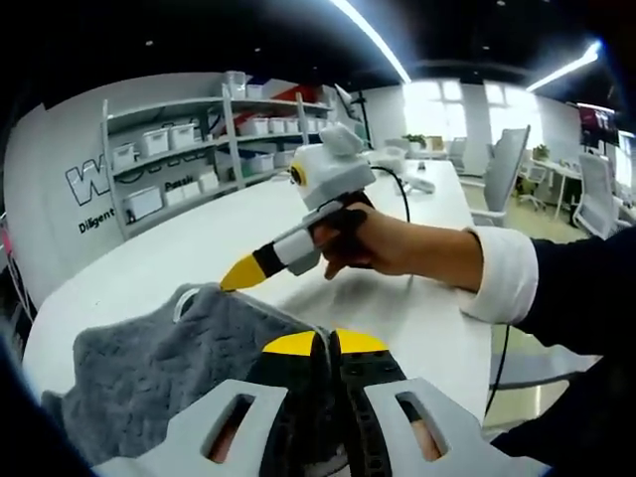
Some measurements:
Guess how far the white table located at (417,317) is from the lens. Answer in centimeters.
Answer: 18.4 centimeters
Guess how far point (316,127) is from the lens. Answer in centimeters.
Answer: 372.5 centimeters
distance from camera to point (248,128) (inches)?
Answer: 104.0 inches
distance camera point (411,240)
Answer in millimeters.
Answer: 196 millimeters
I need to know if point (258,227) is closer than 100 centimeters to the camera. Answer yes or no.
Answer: yes
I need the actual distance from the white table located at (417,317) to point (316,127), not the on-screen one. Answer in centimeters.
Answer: 419.2 centimeters
